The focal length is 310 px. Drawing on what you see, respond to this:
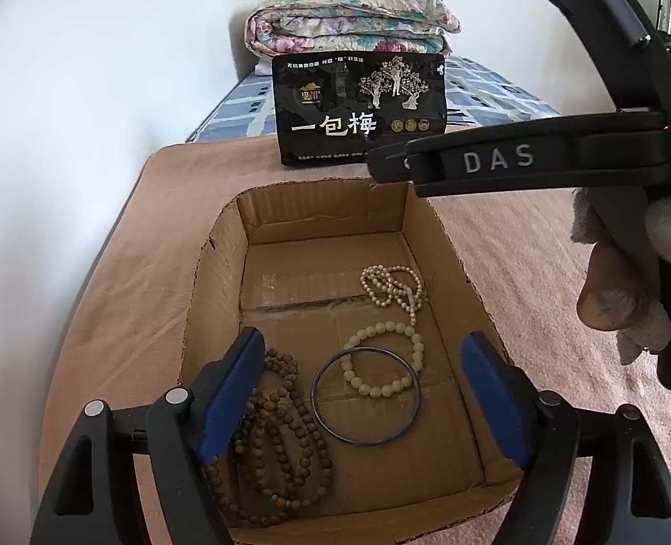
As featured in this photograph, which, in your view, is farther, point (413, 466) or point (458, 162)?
point (413, 466)

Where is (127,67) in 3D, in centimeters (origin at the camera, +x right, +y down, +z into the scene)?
(-32.8, -30.1, 32.0)

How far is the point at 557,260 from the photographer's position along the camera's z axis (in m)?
0.270

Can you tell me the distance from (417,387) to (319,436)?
72 mm

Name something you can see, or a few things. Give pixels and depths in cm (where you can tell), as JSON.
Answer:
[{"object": "bead bracelet", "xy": [384, 358]}, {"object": "stiff thin bangle", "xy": [365, 397]}, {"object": "cardboard box", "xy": [217, 286], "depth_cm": 22.0}]

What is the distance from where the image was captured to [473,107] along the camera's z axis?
24.37 inches

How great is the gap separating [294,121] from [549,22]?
179.1cm

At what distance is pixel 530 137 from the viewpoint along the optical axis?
0.064m

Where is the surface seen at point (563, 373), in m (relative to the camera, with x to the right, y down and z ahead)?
(0.177, 0.084, 0.189)

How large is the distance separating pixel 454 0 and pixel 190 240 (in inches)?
62.96

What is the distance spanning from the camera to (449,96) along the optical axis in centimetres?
67.9

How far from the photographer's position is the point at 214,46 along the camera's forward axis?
64.8 cm

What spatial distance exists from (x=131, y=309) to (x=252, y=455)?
183 mm

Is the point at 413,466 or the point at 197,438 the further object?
the point at 413,466

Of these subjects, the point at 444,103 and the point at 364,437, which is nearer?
the point at 364,437

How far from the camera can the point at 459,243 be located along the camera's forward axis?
0.295 metres

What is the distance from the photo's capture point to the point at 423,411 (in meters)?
0.185

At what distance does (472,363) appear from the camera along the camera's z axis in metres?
0.095
